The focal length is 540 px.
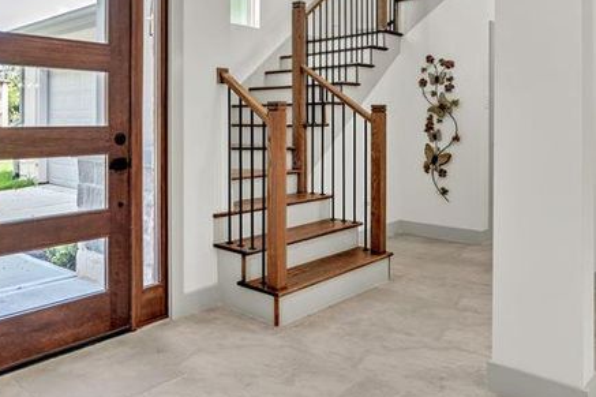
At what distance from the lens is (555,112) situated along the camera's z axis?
2.36 m

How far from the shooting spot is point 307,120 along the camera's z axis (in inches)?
185

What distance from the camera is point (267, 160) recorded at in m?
3.39

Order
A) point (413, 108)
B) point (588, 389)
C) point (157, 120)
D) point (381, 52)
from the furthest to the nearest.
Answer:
point (413, 108), point (381, 52), point (157, 120), point (588, 389)

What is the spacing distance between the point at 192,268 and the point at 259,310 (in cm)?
49

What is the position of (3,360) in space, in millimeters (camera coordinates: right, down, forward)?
(-1440, 785, 2583)

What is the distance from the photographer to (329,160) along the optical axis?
5.78m

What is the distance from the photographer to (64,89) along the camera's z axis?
2709 mm

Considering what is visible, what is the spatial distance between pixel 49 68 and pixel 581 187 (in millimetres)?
2487

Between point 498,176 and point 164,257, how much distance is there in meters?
1.92

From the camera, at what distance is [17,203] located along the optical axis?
8.42 ft

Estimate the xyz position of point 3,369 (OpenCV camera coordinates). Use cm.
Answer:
(-143, 82, 258)

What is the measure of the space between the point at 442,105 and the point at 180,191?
3.42m

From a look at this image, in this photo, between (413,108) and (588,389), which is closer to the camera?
(588,389)

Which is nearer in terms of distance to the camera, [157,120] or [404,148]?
[157,120]

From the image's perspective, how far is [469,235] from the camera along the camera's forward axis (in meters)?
5.83

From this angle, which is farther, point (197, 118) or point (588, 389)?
point (197, 118)

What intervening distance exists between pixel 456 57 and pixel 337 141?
146cm

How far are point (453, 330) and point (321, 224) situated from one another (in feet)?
4.37

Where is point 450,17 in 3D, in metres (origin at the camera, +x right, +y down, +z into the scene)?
(1.53, -1.88, 5.66)

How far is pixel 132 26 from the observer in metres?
2.97

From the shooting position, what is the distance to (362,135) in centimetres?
572

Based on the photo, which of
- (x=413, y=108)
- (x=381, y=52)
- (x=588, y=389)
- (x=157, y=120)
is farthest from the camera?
(x=413, y=108)
